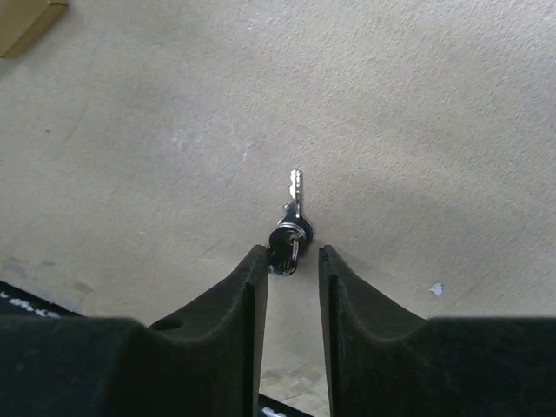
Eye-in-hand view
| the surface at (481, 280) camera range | 0.144 m. |
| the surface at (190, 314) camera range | 0.081 m. |
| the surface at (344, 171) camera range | 0.138 m. |
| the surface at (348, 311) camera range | 0.082 m. |
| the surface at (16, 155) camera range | 0.163 m. |
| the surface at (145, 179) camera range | 0.156 m. |
